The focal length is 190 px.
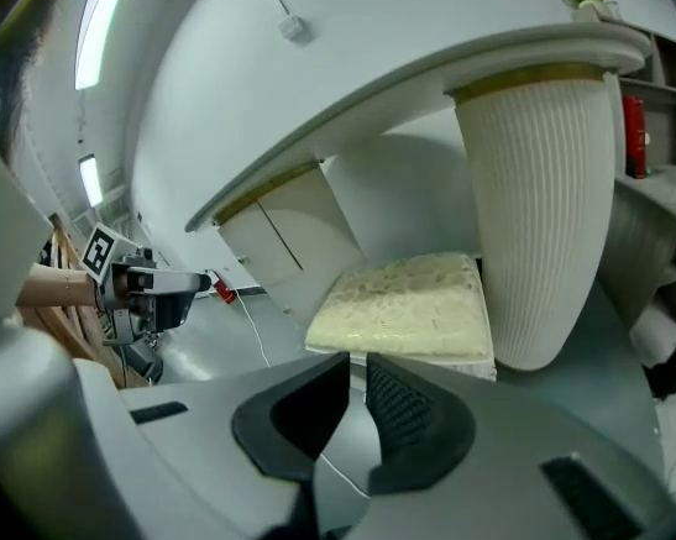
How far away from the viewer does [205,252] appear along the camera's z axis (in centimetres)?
177.0

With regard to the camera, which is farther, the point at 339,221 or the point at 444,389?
the point at 339,221

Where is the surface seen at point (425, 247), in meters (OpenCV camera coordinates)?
(0.404, -0.102, 0.802)

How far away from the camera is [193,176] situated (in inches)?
45.01

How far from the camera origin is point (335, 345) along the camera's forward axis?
0.347 meters

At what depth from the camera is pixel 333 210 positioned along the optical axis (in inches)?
21.83

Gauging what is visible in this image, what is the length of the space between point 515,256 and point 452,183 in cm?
42.7

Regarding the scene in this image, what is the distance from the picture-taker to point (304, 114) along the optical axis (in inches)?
25.43

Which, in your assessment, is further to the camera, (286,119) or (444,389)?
(286,119)

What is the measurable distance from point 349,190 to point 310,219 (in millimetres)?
335

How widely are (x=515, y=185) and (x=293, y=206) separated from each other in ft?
1.530

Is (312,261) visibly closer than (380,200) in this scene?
Yes

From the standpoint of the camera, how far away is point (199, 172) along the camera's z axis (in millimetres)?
1100

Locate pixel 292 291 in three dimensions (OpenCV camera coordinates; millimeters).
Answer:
(-138, 64, 560)

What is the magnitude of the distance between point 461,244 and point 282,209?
2.312ft

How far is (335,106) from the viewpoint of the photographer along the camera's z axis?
181mm

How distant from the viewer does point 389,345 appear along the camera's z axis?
28.5cm
